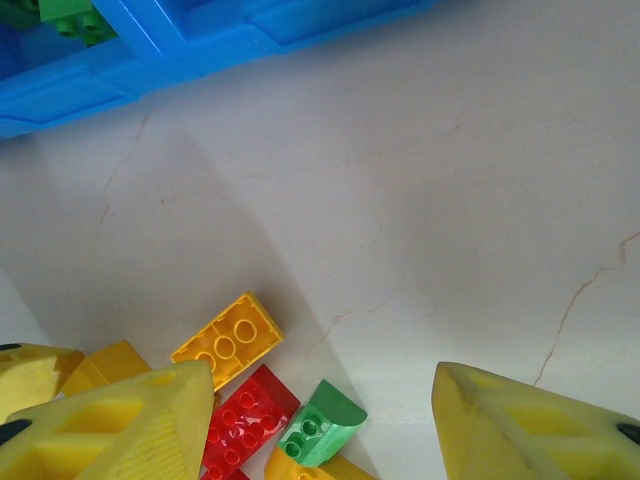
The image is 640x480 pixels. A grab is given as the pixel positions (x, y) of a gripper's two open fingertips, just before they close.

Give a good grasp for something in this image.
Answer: [[207, 285], [284, 380]]

